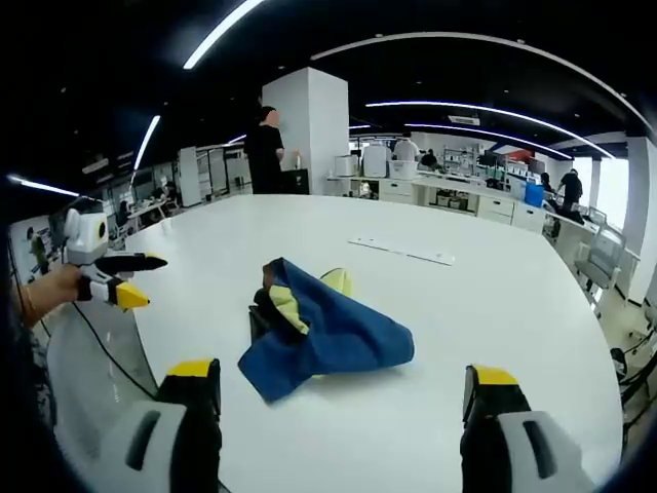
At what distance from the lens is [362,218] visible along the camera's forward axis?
85.6cm

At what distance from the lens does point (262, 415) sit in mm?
186

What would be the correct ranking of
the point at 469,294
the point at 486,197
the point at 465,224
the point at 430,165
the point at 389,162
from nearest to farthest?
1. the point at 469,294
2. the point at 465,224
3. the point at 486,197
4. the point at 389,162
5. the point at 430,165

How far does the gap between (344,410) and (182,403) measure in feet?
0.625

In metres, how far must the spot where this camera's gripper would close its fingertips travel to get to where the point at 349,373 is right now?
0.142

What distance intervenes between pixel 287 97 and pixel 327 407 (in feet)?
11.085

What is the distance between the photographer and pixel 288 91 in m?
2.299

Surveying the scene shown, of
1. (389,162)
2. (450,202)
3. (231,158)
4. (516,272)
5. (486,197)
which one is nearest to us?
(516,272)

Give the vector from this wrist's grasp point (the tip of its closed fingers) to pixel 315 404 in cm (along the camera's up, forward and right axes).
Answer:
(-10.2, 7.7, -3.7)

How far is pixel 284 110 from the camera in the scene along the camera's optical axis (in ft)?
8.024

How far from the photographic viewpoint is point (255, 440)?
0.514 ft

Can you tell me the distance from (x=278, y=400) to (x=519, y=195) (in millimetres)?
2945

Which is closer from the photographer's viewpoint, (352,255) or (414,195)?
(352,255)

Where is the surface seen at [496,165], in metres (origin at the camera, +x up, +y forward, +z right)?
(2.471, 4.001, 3.985)

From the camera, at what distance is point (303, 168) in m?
2.610

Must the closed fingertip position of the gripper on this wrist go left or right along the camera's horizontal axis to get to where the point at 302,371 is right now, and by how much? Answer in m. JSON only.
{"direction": "left", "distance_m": 0.054}

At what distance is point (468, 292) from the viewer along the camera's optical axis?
0.383 m

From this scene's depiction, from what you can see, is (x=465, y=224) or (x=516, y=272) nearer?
(x=516, y=272)

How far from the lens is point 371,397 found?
211 mm

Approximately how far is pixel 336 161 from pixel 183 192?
486.1cm

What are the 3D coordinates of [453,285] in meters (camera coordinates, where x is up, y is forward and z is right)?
(-0.045, 0.408, 0.239)

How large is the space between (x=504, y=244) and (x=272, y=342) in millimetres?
770

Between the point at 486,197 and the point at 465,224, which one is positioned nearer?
the point at 465,224

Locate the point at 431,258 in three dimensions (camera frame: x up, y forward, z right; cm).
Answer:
(1.3, 51.9, 23.7)

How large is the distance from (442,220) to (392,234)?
332 mm

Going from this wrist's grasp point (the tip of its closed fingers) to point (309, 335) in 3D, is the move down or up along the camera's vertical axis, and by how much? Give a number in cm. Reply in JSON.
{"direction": "down", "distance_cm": 2.7}

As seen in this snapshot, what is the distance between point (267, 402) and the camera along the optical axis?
0.668ft
